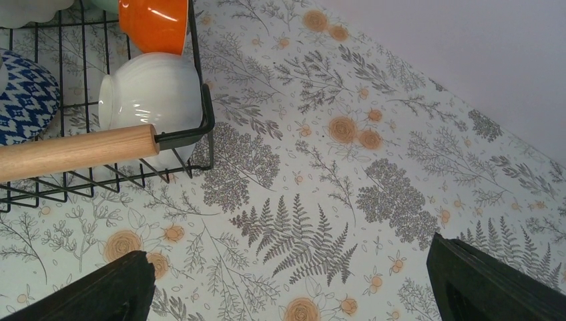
<question>How far is it from the fingertips to the white bowl at (150, 93)? Report lengths in inches.</question>
<answer>Approximately 8.3 inches</answer>
<question>In a straight line, how far is the orange bowl at (154, 19) from the fingertips? Report lengths in inches.</question>
<answer>Approximately 11.7 inches</answer>
